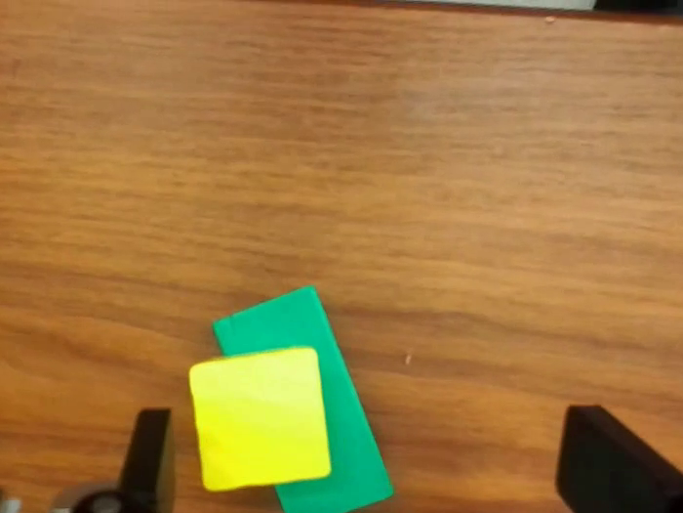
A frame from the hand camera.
Input: Before I do anything, I need to know how wide the yellow block @ (x=261, y=421) is. I need it in centimeters. Roughly is fine.
Output: ~3 centimeters.
Input: please estimate depth for the yellow block @ (x=261, y=421)
I need it in centimeters. Roughly is fine.
Output: ~17 centimeters.
